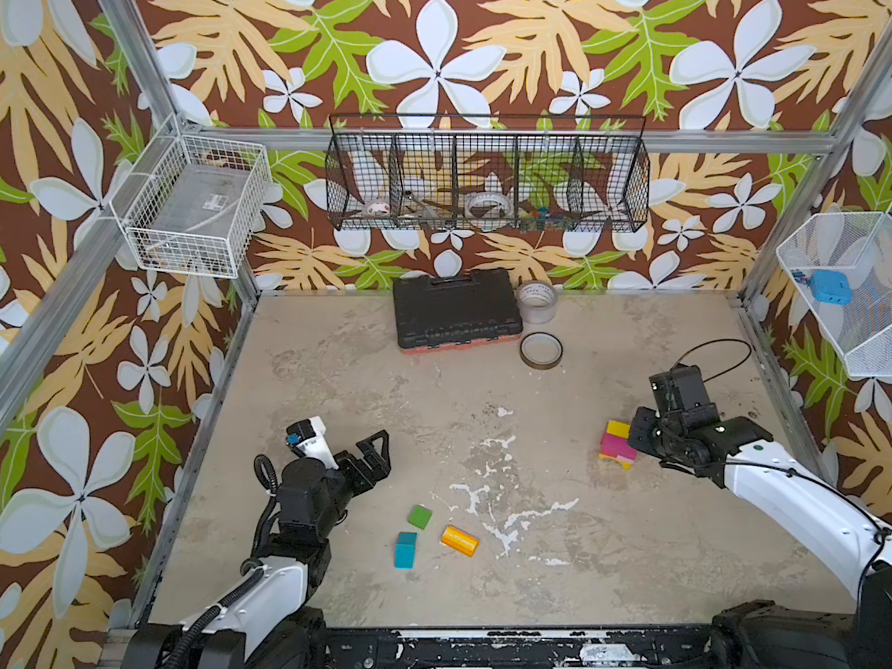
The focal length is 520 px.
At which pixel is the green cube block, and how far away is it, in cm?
(420, 516), 89.5 cm
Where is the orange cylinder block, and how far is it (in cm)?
(456, 539), 85.4 cm
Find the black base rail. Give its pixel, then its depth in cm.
(685, 660), 75.4 cm
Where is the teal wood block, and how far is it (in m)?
(405, 542), 0.866 m
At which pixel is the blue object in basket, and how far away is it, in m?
(834, 287), 0.872 m
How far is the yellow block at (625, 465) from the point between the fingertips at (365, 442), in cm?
46.1
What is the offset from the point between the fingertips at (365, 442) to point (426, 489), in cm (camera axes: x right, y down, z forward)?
9.9, 9.4, 4.7
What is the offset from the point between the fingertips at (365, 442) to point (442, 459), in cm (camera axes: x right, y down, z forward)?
12.5, 4.7, 8.5
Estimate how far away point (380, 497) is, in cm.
92.8
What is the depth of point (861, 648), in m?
0.445
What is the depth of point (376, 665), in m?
0.757
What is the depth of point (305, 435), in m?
0.771
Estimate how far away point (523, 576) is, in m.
0.836
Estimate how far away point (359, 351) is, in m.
1.122
